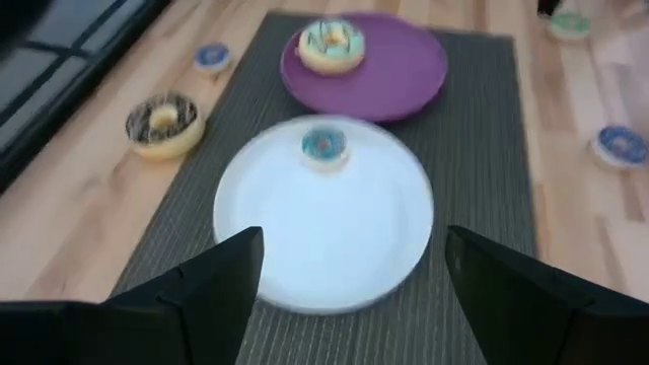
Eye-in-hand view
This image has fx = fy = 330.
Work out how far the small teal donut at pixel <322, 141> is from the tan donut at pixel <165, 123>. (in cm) 16.8 cm.
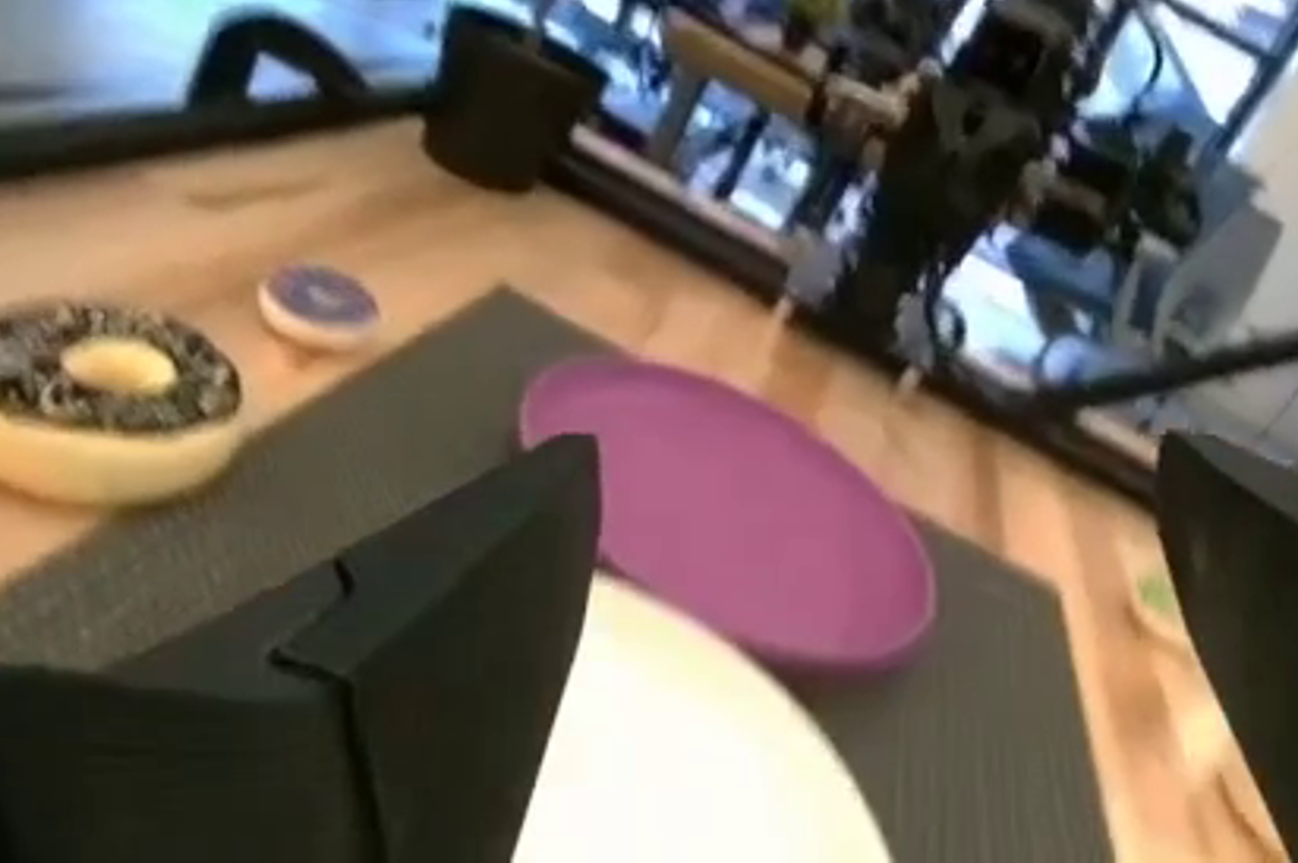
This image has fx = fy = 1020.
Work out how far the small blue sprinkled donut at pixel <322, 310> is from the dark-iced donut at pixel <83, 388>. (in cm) 13.5 cm.
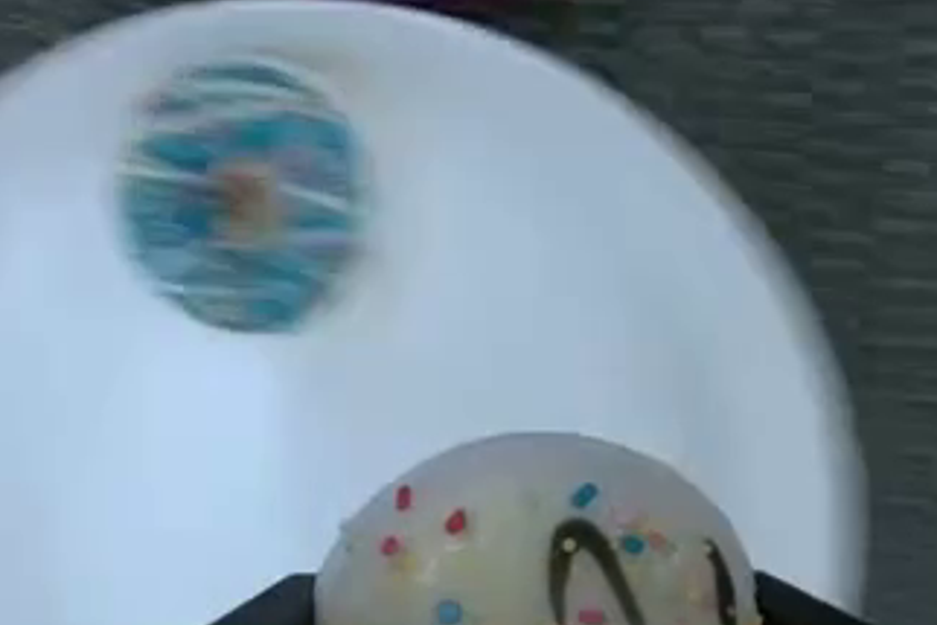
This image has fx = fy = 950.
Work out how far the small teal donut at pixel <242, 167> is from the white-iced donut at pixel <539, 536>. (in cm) 9.8 cm.
